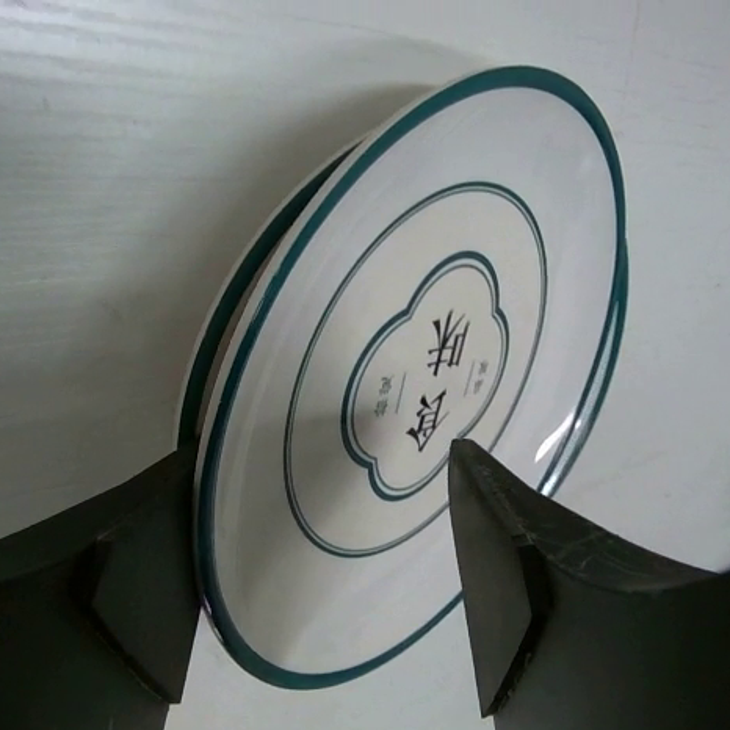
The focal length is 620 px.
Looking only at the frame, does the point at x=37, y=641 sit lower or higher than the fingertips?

lower

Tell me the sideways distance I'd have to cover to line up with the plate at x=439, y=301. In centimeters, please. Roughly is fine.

3 cm right

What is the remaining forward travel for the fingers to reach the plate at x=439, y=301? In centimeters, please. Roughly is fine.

5 cm

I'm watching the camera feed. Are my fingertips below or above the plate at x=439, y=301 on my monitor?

below

